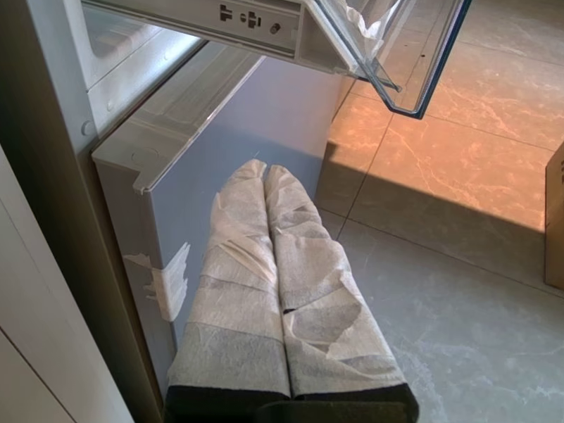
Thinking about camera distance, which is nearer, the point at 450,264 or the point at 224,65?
the point at 224,65

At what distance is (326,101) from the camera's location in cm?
80.6

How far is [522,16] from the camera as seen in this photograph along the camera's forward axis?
2.295 metres

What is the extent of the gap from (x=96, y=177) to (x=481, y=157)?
149.4 centimetres

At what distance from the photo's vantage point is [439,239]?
4.464 ft

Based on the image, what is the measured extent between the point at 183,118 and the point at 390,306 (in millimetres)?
957

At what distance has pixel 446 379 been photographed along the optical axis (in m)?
1.094

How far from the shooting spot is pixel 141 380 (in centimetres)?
65.0

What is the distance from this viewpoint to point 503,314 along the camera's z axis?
48.10 inches

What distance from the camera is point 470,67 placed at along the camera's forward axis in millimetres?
1965

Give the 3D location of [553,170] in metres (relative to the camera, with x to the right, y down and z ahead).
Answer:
(0.820, -0.126, 1.527)

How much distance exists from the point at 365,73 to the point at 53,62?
7.60 inches

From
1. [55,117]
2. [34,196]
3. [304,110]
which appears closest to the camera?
[55,117]

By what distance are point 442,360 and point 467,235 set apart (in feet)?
1.336

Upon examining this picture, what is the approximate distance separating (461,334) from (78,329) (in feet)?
3.189

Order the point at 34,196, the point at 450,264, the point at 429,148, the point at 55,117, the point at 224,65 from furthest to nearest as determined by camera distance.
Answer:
the point at 429,148
the point at 450,264
the point at 224,65
the point at 34,196
the point at 55,117

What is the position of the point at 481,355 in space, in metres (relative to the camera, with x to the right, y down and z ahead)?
(0.455, 0.336, 1.142)

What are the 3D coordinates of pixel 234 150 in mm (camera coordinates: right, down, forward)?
(-48, -60, 445)

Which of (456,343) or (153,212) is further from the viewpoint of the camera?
(456,343)

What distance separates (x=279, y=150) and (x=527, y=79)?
5.512 feet

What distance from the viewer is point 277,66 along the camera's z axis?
1.579ft

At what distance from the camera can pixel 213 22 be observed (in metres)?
0.295

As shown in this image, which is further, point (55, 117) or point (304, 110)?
point (304, 110)
